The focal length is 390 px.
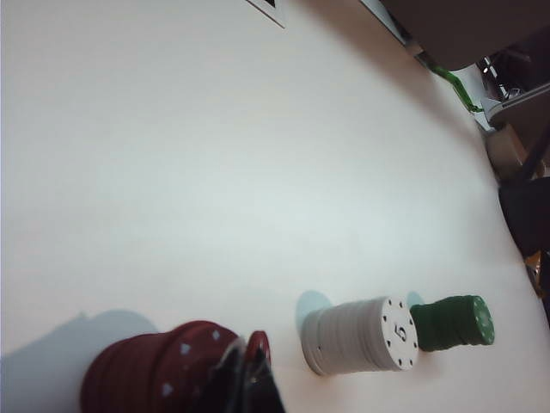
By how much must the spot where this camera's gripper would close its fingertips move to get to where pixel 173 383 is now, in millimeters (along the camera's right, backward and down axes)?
(-22, -17, 12)

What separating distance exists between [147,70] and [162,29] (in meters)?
0.035

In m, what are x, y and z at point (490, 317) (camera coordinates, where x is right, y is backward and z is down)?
(0.173, -0.326, 0.091)

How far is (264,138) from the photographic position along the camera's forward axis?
0.877 feet

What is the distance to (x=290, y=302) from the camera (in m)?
0.236

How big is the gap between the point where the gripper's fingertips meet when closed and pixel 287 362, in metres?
0.134

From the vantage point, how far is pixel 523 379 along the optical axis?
524 mm

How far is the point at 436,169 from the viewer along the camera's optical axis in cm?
52.4

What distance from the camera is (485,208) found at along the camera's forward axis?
2.154 ft

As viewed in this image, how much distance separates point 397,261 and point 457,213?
22.4cm

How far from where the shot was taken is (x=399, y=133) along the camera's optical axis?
0.465m

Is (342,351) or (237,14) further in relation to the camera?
(237,14)

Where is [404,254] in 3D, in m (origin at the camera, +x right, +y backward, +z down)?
(0.116, -0.373, 0.045)

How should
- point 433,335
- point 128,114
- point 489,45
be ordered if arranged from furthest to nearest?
point 489,45 → point 433,335 → point 128,114

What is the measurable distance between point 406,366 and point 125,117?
0.191 metres

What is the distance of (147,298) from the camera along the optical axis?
170 millimetres

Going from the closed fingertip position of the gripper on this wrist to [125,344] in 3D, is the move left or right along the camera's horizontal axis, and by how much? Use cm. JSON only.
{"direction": "left", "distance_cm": 4.8}

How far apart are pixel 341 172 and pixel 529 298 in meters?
0.561

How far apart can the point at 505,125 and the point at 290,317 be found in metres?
0.769

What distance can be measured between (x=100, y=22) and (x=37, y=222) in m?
0.110

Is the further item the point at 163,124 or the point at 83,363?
the point at 163,124

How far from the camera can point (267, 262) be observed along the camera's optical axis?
232 millimetres

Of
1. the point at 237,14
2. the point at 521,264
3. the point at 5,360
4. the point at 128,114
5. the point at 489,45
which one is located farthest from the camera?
the point at 521,264

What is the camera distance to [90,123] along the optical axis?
17.6cm

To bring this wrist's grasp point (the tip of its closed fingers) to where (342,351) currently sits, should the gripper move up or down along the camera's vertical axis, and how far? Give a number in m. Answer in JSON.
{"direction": "down", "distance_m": 0.041}

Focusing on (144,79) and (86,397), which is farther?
(144,79)

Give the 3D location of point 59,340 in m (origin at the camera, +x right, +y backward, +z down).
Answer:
(-0.080, -0.141, 0.048)
